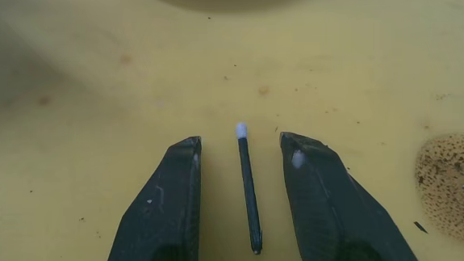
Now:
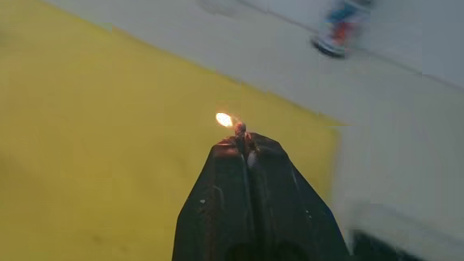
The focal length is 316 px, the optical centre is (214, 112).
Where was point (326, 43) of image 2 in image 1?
out of view
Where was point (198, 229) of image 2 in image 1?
on the gripper
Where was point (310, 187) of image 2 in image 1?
on the gripper
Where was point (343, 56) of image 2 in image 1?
out of view
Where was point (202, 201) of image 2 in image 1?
on the gripper
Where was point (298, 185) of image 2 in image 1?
on the gripper
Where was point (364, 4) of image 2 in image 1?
out of view
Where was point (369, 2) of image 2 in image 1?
out of view
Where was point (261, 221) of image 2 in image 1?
on the gripper
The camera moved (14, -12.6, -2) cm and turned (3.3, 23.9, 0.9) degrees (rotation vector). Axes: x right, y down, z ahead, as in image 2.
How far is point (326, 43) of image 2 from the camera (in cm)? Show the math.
Match in image 1: out of view, so can't triangulate
Depth ≈ 51.9 cm
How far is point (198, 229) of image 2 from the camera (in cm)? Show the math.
Match in image 1: it moves with the camera, so can't triangulate
Depth ≈ 6.0 cm
